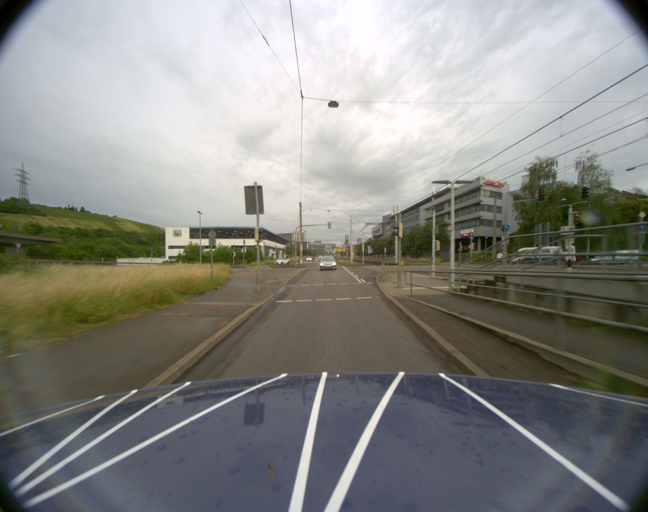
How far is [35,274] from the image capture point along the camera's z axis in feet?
40.5

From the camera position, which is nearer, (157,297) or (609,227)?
(157,297)

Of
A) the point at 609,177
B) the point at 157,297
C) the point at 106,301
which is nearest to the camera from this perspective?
the point at 106,301

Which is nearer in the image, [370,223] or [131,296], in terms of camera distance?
[131,296]

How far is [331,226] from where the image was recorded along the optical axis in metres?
35.2

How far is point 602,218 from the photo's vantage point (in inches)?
1443

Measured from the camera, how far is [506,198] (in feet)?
189

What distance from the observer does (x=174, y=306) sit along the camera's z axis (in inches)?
276

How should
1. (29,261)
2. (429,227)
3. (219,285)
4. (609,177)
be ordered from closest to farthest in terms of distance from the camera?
(219,285), (29,261), (609,177), (429,227)

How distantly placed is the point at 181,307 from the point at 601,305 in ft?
31.6

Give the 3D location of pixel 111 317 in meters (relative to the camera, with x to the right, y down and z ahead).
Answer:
(-5.08, 1.40, 5.40)

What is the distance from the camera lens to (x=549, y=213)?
38.5 m

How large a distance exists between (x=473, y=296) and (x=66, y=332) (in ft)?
32.4

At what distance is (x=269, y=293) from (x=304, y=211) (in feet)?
115

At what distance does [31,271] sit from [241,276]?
10999mm

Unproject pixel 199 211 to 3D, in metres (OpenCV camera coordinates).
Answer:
(-18.38, -6.82, 33.37)

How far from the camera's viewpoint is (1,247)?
20048 mm

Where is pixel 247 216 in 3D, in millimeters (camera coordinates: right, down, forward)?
(-3406, -1817, 9906)

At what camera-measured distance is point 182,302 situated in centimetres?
764

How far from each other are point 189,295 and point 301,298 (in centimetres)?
422

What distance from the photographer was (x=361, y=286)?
1169 centimetres

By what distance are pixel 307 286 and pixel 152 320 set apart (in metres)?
7.52

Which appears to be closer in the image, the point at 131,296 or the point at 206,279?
the point at 131,296
